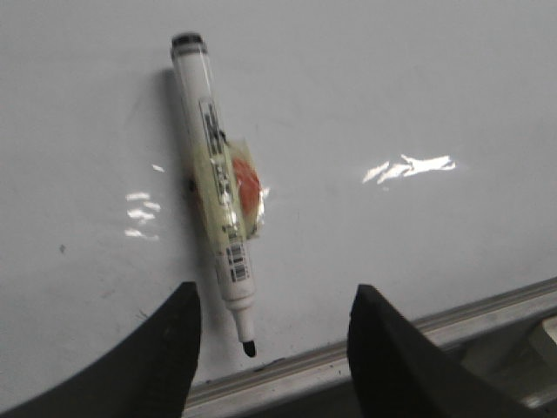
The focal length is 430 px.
Of the surface at (148, 386) and the surface at (47, 119), the one nearer the lens is the surface at (148, 386).
The depth of the surface at (214, 49) is 7.8 inches.
The camera sees the surface at (8, 110) at a depth of 6.6 inches.
